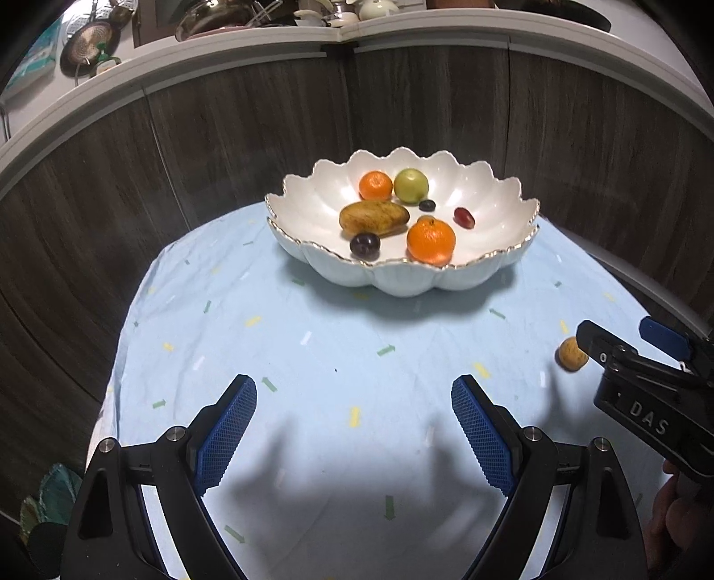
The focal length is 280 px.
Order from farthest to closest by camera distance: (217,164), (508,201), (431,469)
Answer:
(217,164)
(508,201)
(431,469)

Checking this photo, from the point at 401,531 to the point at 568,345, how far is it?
0.17m

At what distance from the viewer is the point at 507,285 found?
9.27 inches

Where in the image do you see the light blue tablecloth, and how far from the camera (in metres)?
(312,338), 0.217 metres

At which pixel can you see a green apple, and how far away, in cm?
(411, 185), 32.6 cm

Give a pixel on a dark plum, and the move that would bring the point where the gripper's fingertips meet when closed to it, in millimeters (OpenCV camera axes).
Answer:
(364, 246), offset (10, -89, 128)

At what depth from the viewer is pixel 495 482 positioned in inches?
2.49

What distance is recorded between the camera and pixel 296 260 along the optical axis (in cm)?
29.6

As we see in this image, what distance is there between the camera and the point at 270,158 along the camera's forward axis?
1.599 ft

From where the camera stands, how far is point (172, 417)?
0.545 ft

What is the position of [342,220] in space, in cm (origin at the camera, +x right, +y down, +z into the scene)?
(-1.2, -8.7, 28.1)

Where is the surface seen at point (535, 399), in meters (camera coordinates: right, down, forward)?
(0.127, 0.067, 0.153)

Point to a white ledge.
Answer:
[222,48]

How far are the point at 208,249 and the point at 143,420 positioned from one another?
0.24 meters

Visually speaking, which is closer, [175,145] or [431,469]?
[431,469]

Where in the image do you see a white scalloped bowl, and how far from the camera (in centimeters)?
(491, 267), 17.5 centimeters

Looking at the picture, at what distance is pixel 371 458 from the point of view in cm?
14.5

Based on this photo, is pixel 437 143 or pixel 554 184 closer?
pixel 554 184

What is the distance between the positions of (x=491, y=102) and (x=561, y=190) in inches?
7.74

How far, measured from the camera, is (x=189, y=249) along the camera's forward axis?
1.128 feet

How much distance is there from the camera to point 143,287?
276 mm

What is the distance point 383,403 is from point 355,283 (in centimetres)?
9.3

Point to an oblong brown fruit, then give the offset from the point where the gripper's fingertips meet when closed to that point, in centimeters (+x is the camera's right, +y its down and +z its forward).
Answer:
(373, 217), offset (2.1, -12.3, 14.4)
